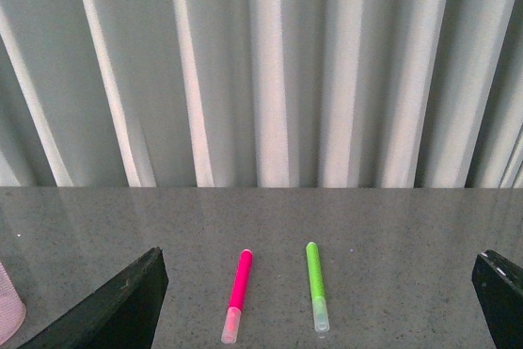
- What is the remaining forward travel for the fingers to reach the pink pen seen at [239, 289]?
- approx. 24.1 cm
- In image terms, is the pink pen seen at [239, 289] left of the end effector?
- yep
